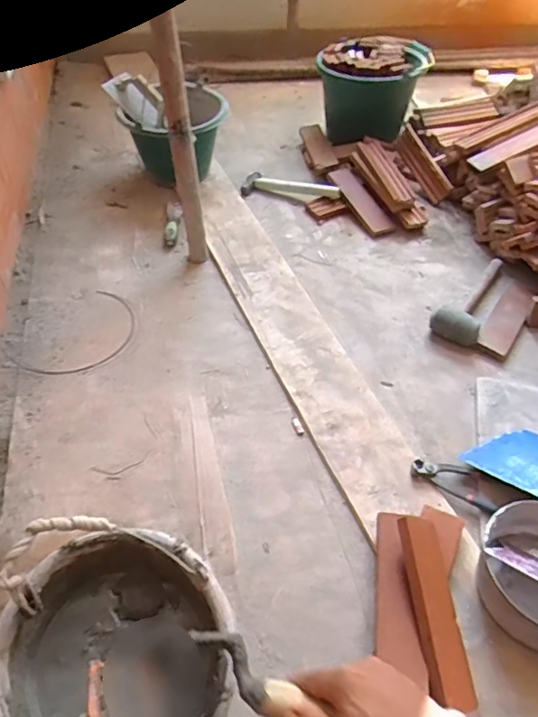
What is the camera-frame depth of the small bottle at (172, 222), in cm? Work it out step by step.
Opposite edges: (175, 202), (170, 248)
True span parallel to the image plane ~ 11.4 cm
Span in the image = sqrt((175 - 170)**2 + (248 - 202)**2) = 46 px
Focal length ~ 540 px
Distance from the camera = focal length * true span / span in the image = 540 * 11.4 / 46 = 133.8 cm
